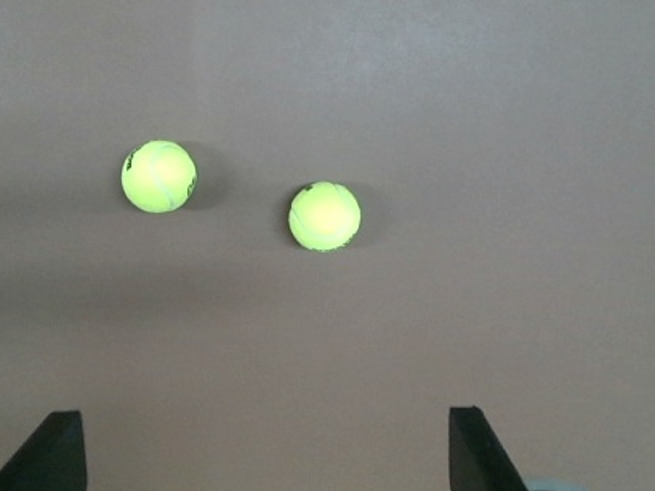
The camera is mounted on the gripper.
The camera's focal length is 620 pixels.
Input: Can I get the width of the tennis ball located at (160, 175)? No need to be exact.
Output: roughly 7 centimeters
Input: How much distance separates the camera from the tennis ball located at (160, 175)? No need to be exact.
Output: roughly 55 centimeters
